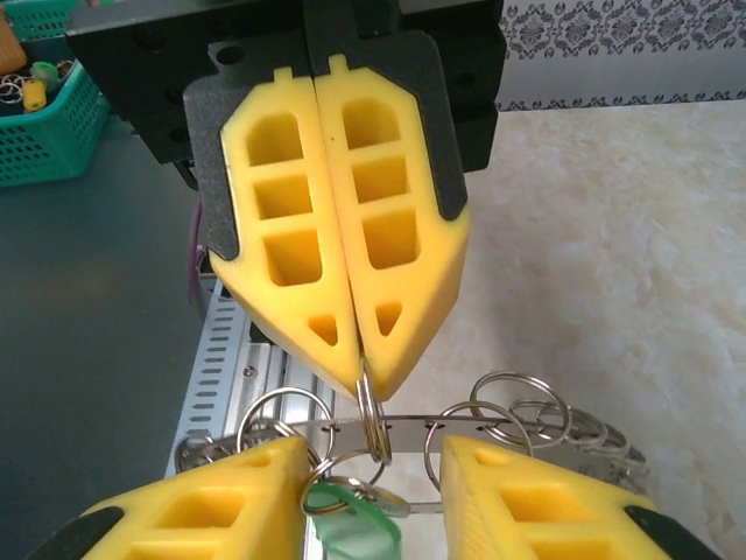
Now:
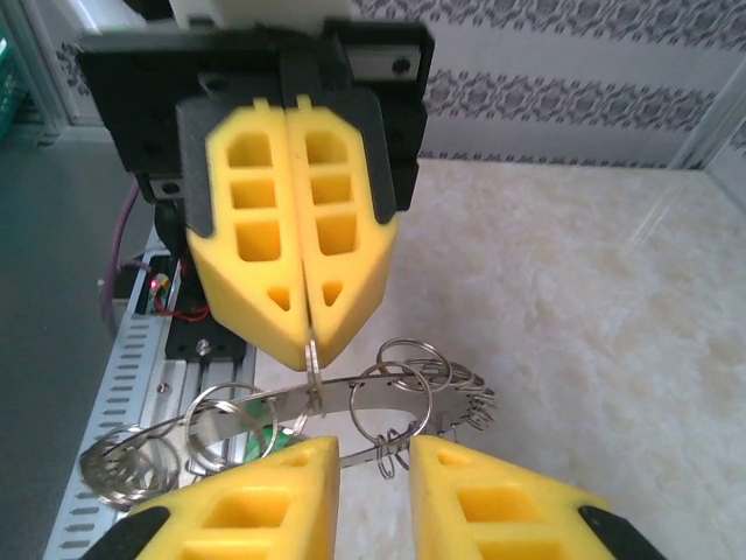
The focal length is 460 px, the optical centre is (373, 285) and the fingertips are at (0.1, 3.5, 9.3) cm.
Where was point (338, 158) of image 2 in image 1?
[387, 134]
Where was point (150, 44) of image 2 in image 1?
[147, 13]
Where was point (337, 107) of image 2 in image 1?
[381, 66]
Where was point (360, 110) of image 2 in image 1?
[412, 64]
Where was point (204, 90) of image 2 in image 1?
[215, 65]
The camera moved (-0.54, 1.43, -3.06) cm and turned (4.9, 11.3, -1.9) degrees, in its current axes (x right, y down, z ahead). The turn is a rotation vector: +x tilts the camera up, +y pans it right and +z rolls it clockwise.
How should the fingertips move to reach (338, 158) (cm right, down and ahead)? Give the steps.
In image 1: (387, 134)
Lens distortion: small
Without the rotation = (387, 134) rotated by (-4.9, -11.3, 1.9) degrees = (301, 174)
Shift in x = 301 − 338 = -37 px
Pixels from centre = 301 − 373 = -72 px
Depth = (focal length × move right − pixels from centre × move ahead) ÷ shift = (460 × (-0.54) − (-72) × (-3.06)) ÷ (-37) = (-248.4 − 220.32) ÷ (-37) = -468.72 ÷ (-37) = 12.7 cm
Right of the camera = (x − centre x) × depth ÷ focal length = (338 − 373) × 12.7 ÷ 460 = -1.0 cm
Down from the camera = (y − centre y) × depth ÷ focal length = (158 − 285) × 12.7 ÷ 460 = -3.5 cm
Offset = (right, down, depth) − fingertips = (-1.0, -3.5, 12.7) − (0.1, 3.5, 9.3) = (-1.1, -7.0, 3.4) cm
Between the fingers? no
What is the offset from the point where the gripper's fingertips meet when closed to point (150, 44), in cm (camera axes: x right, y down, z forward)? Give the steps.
In image 1: (147, 13)
Lens distortion: small
Without the rotation = (147, 13) rotated by (-4.9, -11.3, 1.9) degrees = (46, 25)
Shift in x = 46 − 150 = -104 px
Pixels from centre = 46 − 373 = -327 px
Depth = (focal length × move right − pixels from centre × move ahead) ÷ shift = (460 × (-0.54) − (-327) × (-3.06)) ÷ (-104) = (-248.4 − 1000.62) ÷ (-104) = -1249.02 ÷ (-104) = 12.0 cm
Right of the camera = (x − centre x) × depth ÷ focal length = (150 − 373) × 12.0 ÷ 460 = -5.8 cm
Down from the camera = (y − centre y) × depth ÷ focal length = (44 − 285) × 12.0 ÷ 460 = -6.3 cm
Offset = (right, down, depth) − fingertips = (-5.8, -6.3, 12.0) − (0.1, 3.5, 9.3) = (-5.9, -9.8, 2.7) cm
Between the fingers? no
